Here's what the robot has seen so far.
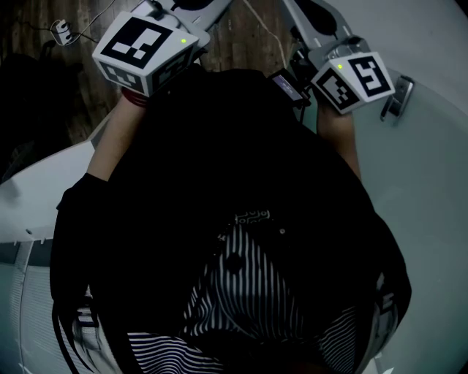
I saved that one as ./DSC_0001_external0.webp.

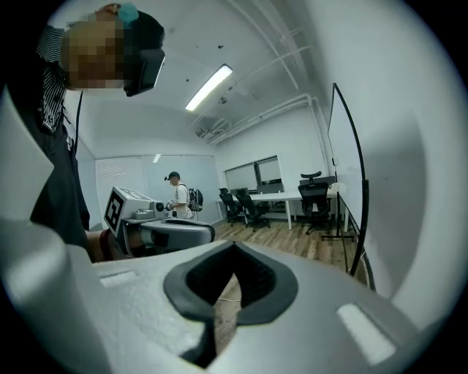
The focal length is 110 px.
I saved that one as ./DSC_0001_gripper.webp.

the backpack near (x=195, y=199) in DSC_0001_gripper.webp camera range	7.4ft
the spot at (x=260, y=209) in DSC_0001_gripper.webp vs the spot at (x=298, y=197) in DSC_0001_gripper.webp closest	The spot at (x=298, y=197) in DSC_0001_gripper.webp
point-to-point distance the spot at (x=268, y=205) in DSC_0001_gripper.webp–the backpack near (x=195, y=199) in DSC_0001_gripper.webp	5.4ft
